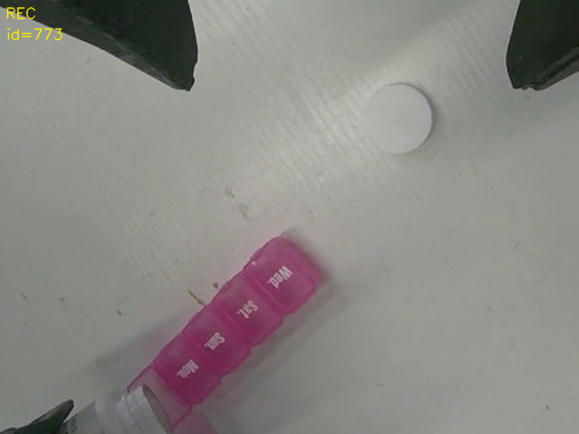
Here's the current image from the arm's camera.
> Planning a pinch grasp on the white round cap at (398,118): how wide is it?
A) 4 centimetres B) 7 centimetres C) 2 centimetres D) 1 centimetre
A
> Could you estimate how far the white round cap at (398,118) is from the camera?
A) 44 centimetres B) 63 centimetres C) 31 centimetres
C
